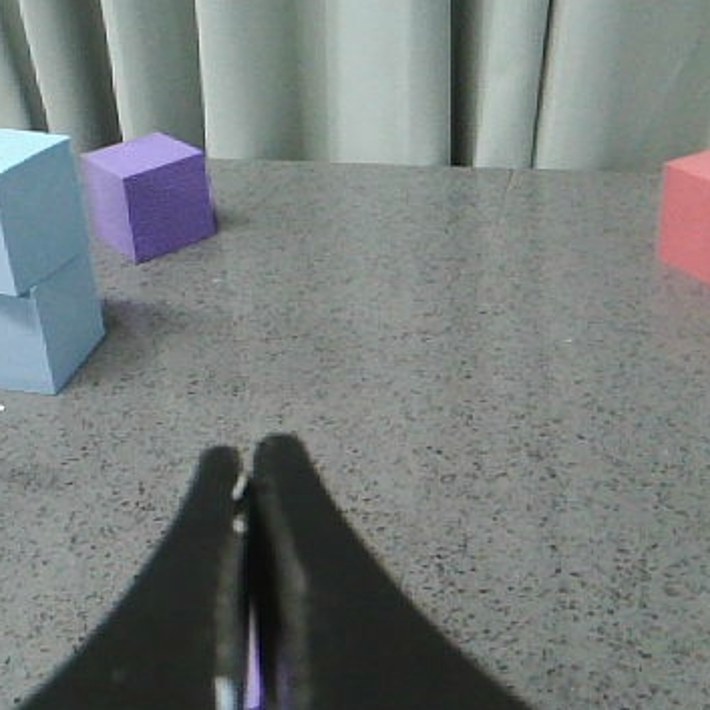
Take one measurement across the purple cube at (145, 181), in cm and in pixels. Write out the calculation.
Actual size ≈ 8.0 cm
Opposite edges: (133, 138), (166, 252)
Size in the image = √((166 - 133)² + (252 - 138)²) = 119 px
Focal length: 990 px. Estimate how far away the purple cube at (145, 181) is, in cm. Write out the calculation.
Distance = focal length × actual size / size in the image = 990 × 8.0 / 119 = 66.6 cm
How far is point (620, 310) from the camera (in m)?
0.528
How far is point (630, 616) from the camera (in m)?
0.346
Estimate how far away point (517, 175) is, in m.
0.701
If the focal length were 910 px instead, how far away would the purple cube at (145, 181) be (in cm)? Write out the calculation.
Distance = focal length × actual size / size in the image = 910 × 8.0 / 119 = 61.2 cm
